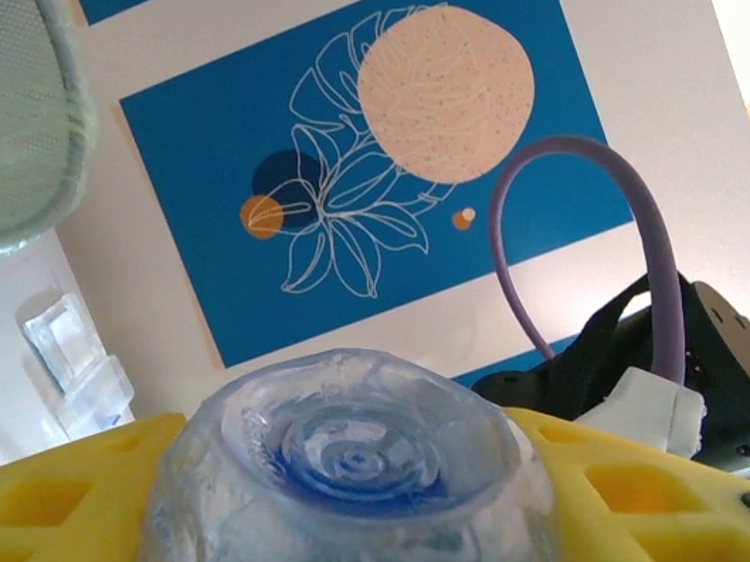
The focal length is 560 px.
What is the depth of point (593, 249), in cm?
76.9
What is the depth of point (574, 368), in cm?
19.6
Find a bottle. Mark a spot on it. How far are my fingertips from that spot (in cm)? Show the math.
Where the fingertips would meet: at (337, 439), depth ~ 9.4 cm
Bottle: at (348, 460), depth ~ 6.6 cm
Ahead = object depth - fingertip depth = 6.6 - 9.4 = -2.8 cm
Right of the fingertips ~ 0.1 cm
Down from the fingertips ~ -0.8 cm
Total distance = sqrt(ahead**2 + right**2 + down**2) = sqrt((-2.8)**2 + 0.1**2 + (-0.8)**2) = 2.9 cm
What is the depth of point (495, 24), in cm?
74.6
